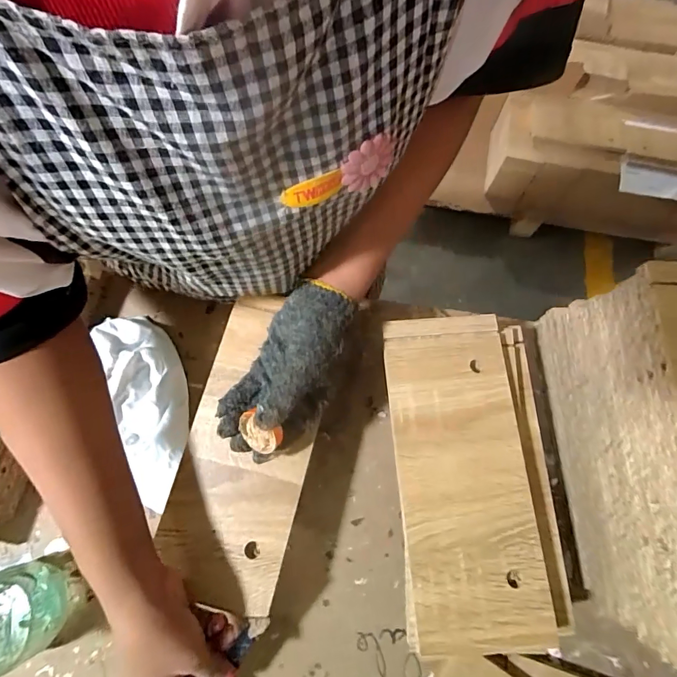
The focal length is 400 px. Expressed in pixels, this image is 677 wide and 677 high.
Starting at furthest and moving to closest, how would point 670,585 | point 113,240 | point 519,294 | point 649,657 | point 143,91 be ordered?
point 519,294 → point 649,657 → point 670,585 → point 113,240 → point 143,91

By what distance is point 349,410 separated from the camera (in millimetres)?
482

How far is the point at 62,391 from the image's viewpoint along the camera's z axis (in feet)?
1.028

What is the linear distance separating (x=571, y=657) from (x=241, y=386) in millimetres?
437

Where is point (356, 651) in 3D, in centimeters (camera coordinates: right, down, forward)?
(1.8, 32.4, 41.4)

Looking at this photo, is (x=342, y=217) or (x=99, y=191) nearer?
(x=99, y=191)

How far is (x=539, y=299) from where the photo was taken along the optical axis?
1491mm

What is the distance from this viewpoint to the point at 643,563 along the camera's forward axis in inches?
13.05

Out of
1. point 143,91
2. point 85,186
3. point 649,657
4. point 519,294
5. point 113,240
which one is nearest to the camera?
point 143,91

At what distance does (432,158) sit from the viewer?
0.373m

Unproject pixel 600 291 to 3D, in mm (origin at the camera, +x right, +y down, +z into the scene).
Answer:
(964, -173, 1476)

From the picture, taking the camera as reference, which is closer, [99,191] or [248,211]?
[99,191]

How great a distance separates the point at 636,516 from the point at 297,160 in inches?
15.43

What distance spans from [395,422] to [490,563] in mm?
145

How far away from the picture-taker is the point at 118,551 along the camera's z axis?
0.302 metres

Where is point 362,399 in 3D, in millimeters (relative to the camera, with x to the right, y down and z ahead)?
(29, 74, 490)

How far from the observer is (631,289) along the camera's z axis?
13.54 inches

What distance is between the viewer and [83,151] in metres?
0.190

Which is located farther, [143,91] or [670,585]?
[670,585]

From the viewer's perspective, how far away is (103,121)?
182 millimetres

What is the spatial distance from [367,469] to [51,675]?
0.377 meters

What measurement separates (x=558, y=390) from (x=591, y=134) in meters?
1.335

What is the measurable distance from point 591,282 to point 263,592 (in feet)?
5.160
